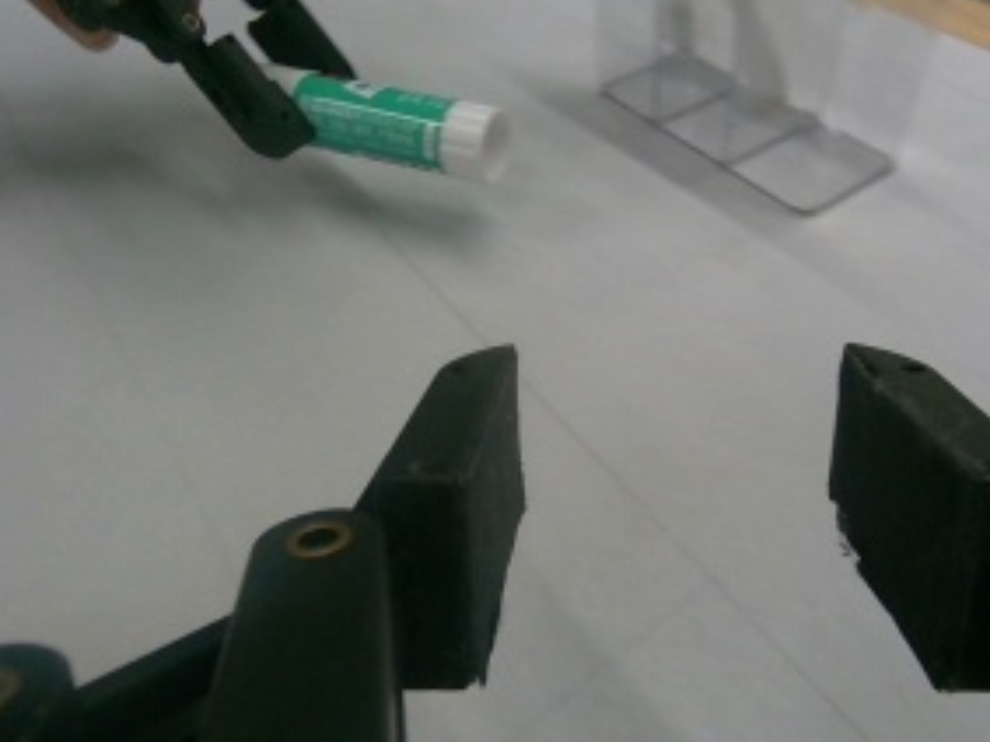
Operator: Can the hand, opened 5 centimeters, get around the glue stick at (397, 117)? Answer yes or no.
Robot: yes
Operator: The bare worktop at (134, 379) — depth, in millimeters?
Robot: 231 millimeters
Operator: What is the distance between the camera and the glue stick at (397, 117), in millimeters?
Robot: 249 millimeters
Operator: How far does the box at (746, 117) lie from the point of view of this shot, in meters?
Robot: 0.278 meters
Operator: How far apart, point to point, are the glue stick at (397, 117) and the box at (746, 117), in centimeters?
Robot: 12.4 centimeters
